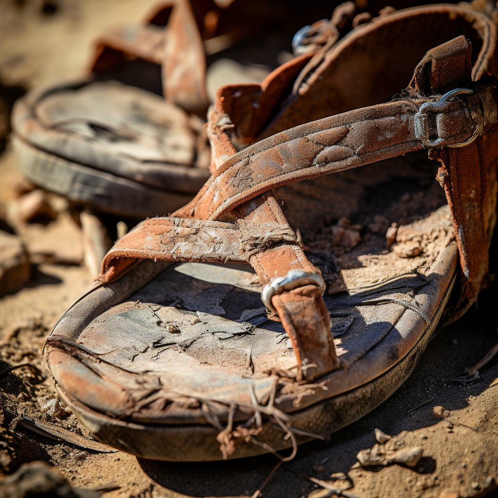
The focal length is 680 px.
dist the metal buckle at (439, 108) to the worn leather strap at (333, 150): 4.1 cm
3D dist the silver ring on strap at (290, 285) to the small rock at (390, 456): 6.4 cm
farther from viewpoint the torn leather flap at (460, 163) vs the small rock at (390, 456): The torn leather flap
